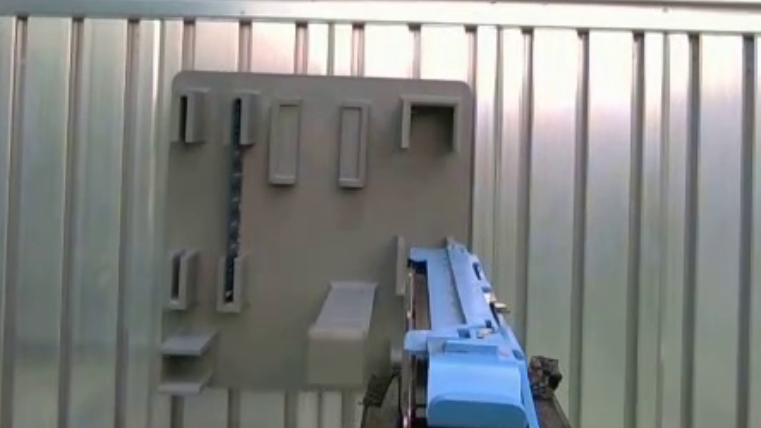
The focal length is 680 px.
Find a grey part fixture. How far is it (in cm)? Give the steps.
Pixel: (304, 181)
Edge pixels: (165, 232), (442, 241)
Apparent span = √((442 − 165)² + (241 − 232)²) = 277 px
Real span ≈ 18.9 cm
Depth = focal length × real span ÷ apparent span = 680 × 18.9 ÷ 277 = 46.4 cm
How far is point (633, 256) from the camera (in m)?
0.477
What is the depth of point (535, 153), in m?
0.478
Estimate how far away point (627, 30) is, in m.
0.481
